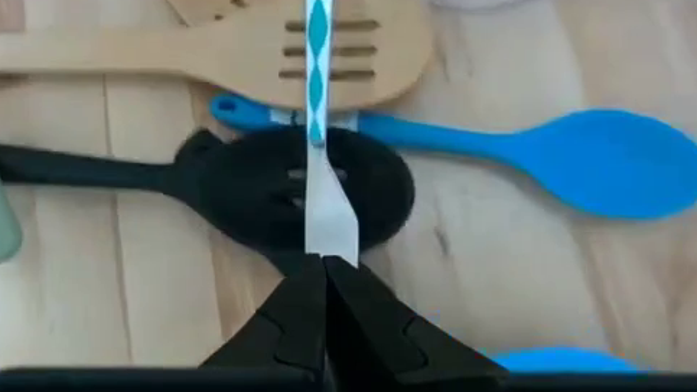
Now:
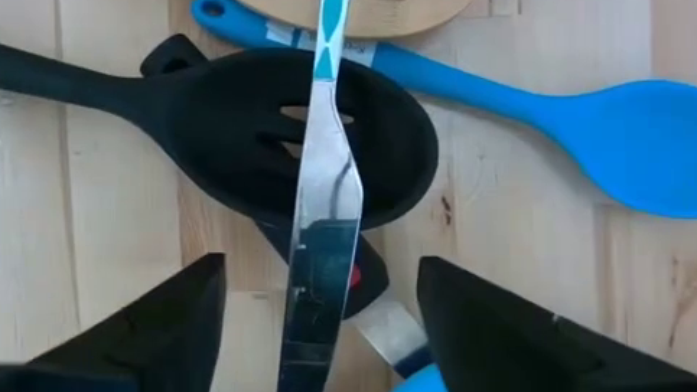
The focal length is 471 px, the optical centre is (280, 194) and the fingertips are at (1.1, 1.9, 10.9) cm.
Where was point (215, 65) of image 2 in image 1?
[229, 145]
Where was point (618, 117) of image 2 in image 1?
[564, 142]
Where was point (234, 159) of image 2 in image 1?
[254, 213]
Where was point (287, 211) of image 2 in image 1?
[300, 247]
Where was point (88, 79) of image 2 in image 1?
[134, 170]
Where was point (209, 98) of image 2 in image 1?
[230, 170]
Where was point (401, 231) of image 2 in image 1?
[407, 263]
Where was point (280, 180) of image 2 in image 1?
[293, 226]
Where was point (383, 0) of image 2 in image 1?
[356, 80]
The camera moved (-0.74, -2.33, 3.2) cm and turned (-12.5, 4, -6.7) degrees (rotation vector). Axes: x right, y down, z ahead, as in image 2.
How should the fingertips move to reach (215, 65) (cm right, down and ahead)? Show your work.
Match in image 1: (229, 145)
Lens distortion: small
With the camera's turn undone = (229, 145) rotated by (12.5, -4, 6.7) degrees = (205, 28)
Parallax in y = 28 - 65 = -37 px
Pixels from centre = 28 - 194 = -166 px
Depth = (focal length * move down - pixels from centre * move ahead) / parallax = (471 * (-2.33) - (-166) * 3.2) / (-37) = (-1097.43 - (-531.2)) / (-37) = -566.23 / (-37) = 15.3 cm
Right of the camera = (x - centre x) * depth / focal length = (215 - 280) * 15.3 / 471 = -2.1 cm
Down from the camera = (y - centre y) * depth / focal length = (65 - 194) * 15.3 / 471 = -4.2 cm
From the fingertips = (right, down, depth) - fingertips = (-2.1, -4.2, 15.3) - (1.1, 1.9, 10.9) = (-3.2, -6.1, 4.4) cm
Between the fingers? no
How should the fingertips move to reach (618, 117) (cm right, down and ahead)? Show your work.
Match in image 1: (564, 142)
Lens distortion: small
With the camera's turn undone = (564, 142) rotated by (12.5, -4, 6.7) degrees = (541, 71)
Parallax in x = 541 - 618 = -77 px
Pixels from centre = 541 - 280 = 261 px
Depth = (focal length * move right - pixels from centre * move ahead) / parallax = (471 * (-0.74) - 261 * 3.2) / (-77) = (-348.54 - 835.2) / (-77) = -1183.74 / (-77) = 15.4 cm
Right of the camera = (x - centre x) * depth / focal length = (618 - 280) * 15.4 / 471 = 11.1 cm
Down from the camera = (y - centre y) * depth / focal length = (117 - 194) * 15.4 / 471 = -2.5 cm
From the fingertips = (right, down, depth) - fingertips = (11.1, -2.5, 15.4) - (1.1, 1.9, 10.9) = (10.0, -4.4, 4.5) cm
Between the fingers? no
